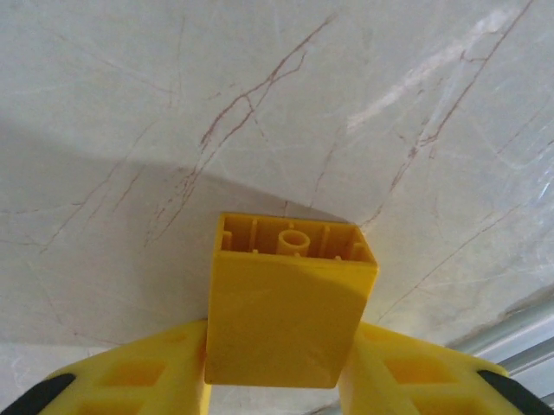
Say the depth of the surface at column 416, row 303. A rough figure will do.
0.09 m

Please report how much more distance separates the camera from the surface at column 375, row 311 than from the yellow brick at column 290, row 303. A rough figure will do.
0.02 m

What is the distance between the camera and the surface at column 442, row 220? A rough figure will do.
0.08 m

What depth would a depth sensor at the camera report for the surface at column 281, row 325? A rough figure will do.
0.07 m

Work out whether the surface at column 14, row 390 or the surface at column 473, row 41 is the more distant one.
The surface at column 14, row 390

